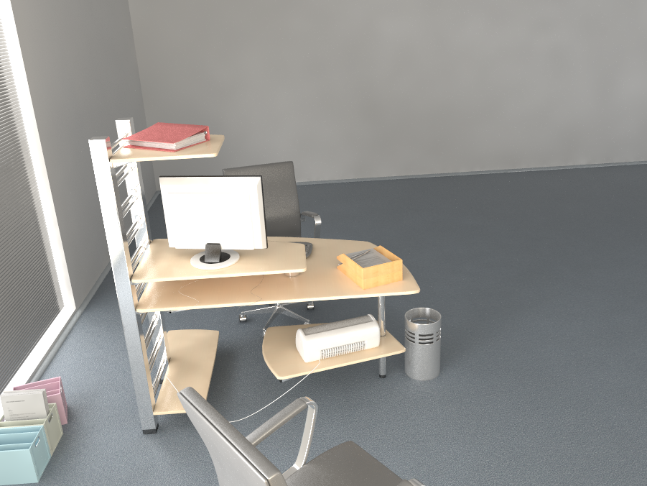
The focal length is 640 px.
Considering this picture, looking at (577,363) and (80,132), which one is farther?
(80,132)

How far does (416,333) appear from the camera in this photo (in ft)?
11.8

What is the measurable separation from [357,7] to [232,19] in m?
1.37

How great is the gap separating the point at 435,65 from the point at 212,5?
2.55 metres

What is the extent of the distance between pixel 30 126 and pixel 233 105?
3.30 m

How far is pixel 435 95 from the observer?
289 inches

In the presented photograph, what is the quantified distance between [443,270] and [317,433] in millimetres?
2210

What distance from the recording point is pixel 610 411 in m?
3.34

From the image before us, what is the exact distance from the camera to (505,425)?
3.27 m

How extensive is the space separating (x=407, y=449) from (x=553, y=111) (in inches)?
218

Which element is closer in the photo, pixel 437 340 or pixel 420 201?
pixel 437 340

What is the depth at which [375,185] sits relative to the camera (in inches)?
293

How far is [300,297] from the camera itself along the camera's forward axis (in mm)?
3128

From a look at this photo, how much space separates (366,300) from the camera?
4.69 metres

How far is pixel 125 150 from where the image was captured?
9.75 feet

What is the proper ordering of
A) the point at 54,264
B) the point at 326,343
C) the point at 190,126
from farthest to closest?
the point at 54,264
the point at 326,343
the point at 190,126

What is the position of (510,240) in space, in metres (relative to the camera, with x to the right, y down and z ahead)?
(1.66, -0.02, 5.64)

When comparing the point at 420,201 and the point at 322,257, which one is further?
the point at 420,201

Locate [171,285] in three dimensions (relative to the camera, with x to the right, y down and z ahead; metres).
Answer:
(-0.79, 0.22, 3.33)

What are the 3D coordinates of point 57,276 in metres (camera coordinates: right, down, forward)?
(-1.89, 0.24, 4.54)

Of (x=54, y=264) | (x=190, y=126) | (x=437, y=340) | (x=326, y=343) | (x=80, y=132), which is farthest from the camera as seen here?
(x=80, y=132)

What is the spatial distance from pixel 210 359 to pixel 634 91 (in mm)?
6190

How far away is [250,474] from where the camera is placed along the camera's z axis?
1600 mm
